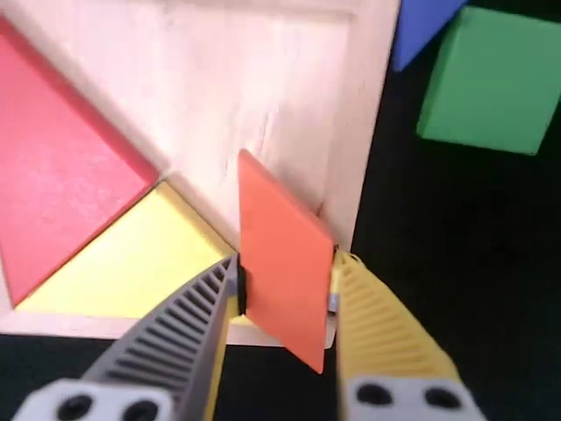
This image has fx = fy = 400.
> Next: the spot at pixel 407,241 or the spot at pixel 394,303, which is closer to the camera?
spot at pixel 394,303
